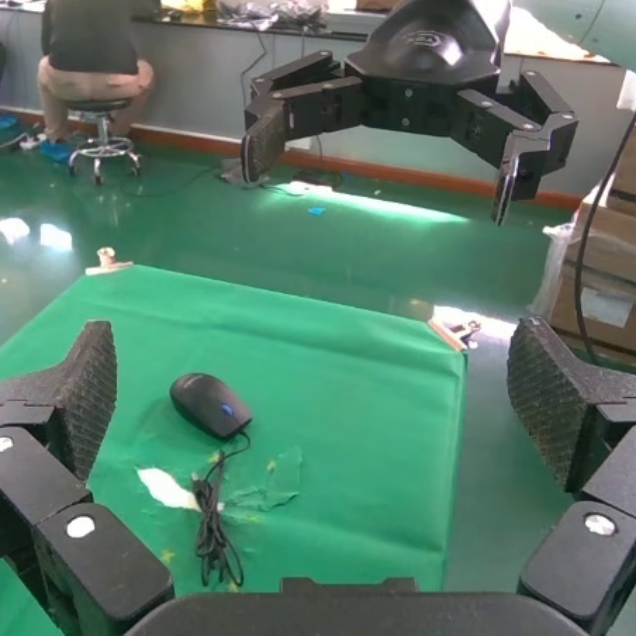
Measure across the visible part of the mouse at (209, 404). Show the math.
Real size: about 5.8 cm
Endpoints: (192, 423), (228, 386)
Apparent size = sqrt((228 - 192)^2 + (423 - 386)^2) = 52 px
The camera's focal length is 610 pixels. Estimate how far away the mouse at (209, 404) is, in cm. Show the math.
Distance from the camera = focal length * real size / apparent size = 610 * 5.8 / 52 = 68.0 cm
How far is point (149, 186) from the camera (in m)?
2.704
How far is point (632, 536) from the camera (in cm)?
8.1
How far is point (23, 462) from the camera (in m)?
0.100
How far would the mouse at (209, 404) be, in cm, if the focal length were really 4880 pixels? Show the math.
Distance from the camera = focal length * real size / apparent size = 4880 * 5.8 / 52 = 544.3 cm
